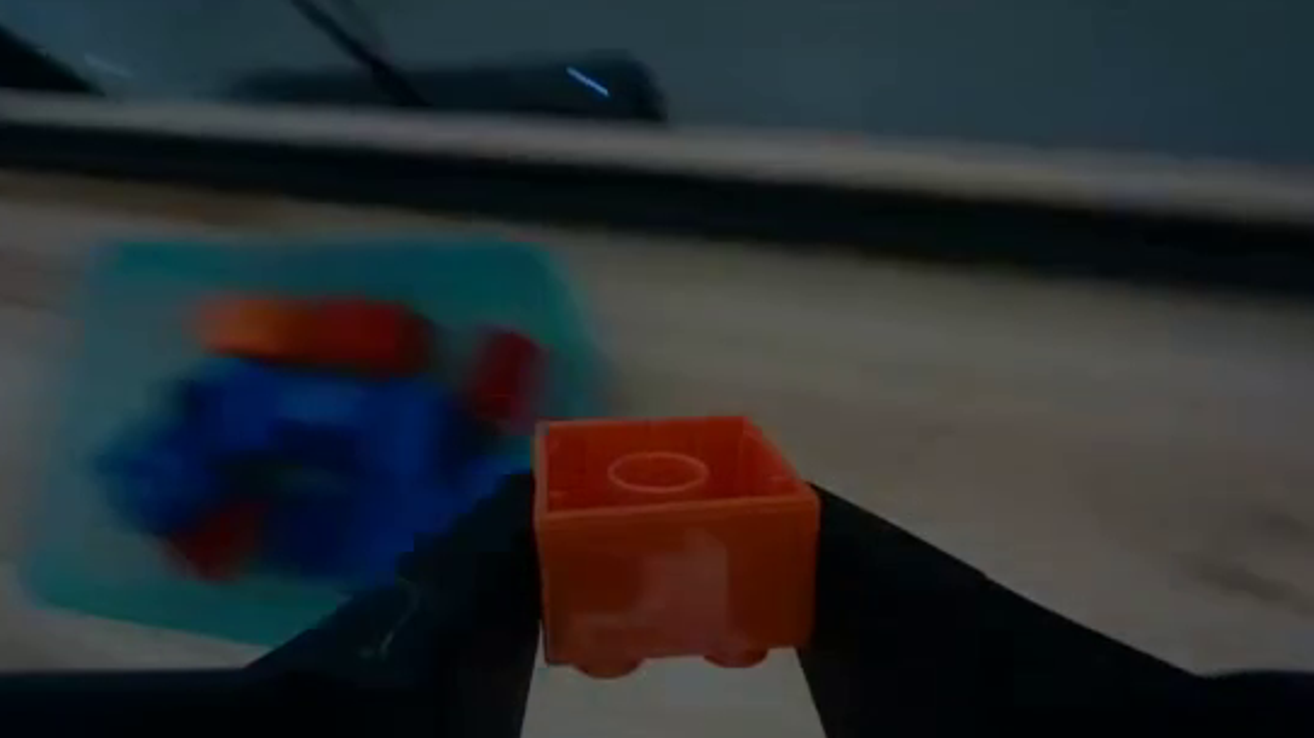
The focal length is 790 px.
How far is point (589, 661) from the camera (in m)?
0.085
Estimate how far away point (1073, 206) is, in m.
0.239
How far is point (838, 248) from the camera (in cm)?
26.7
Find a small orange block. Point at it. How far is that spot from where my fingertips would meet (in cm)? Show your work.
Where the fingertips would meet: pixel (672, 506), depth ≈ 10.9 cm
Small orange block: pixel (676, 509), depth ≈ 8.2 cm
Forward = object depth - fingertip depth = 8.2 - 10.9 = -2.7 cm
Right of the fingertips ≈ -0.2 cm
Down from the fingertips ≈ -0.4 cm
Total distance = sqrt(forward^2 + right^2 + down^2) = sqrt((-2.7)^2 + (-0.2)^2 + (-0.4)^2) = 2.7 cm
